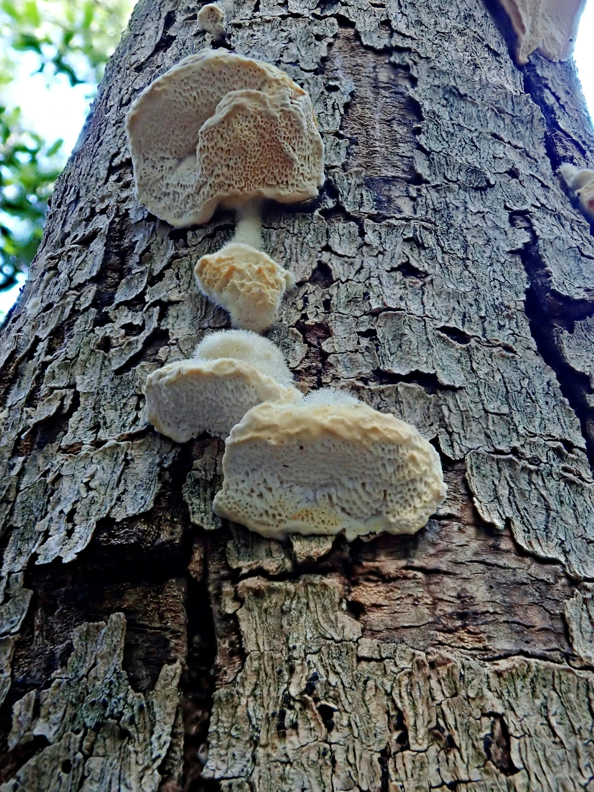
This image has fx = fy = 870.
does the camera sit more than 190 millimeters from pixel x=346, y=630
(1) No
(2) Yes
2
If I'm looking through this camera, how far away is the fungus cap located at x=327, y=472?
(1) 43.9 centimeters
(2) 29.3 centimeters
2
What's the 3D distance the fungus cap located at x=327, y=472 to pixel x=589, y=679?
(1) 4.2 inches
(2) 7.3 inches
1
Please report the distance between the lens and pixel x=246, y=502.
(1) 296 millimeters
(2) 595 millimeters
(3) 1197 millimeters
1
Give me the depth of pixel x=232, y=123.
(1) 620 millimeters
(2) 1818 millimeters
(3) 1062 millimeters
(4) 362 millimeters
4
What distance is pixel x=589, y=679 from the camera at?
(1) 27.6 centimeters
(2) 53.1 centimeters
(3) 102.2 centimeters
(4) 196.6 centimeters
1
